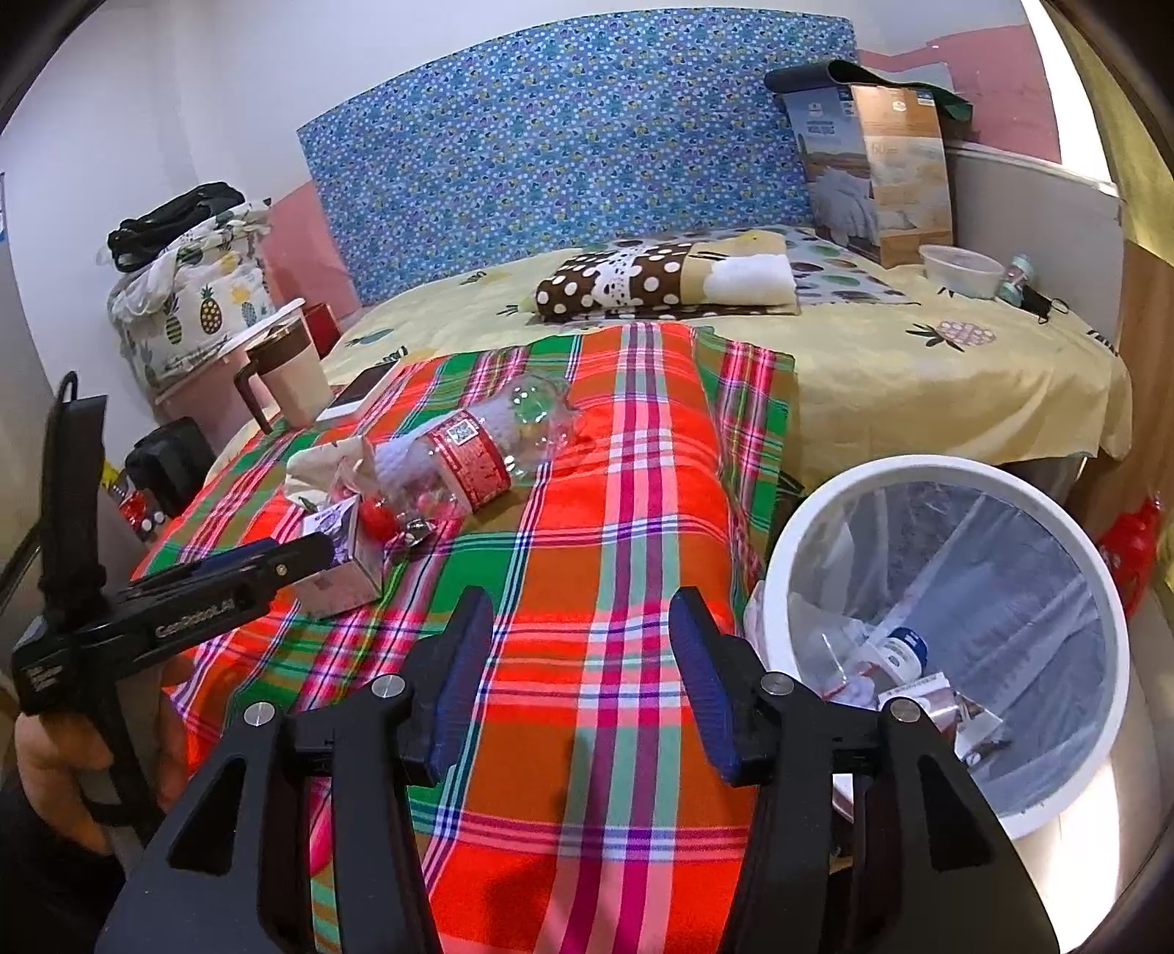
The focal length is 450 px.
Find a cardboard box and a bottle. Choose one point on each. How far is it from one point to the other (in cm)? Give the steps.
Cardboard box: at (352, 581), depth ≈ 23.8 cm
Bottle: at (478, 448), depth ≈ 26.3 cm
Difference across the image ≈ 10.7 cm
Depth difference = 26.3 − 23.8 = 2.5 cm
Distance = √(difference across the image² + depth difference²) = √(10.7² + 2.5²) = 11.0 cm
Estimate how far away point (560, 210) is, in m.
1.24
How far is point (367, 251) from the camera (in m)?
1.35
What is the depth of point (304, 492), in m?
0.31
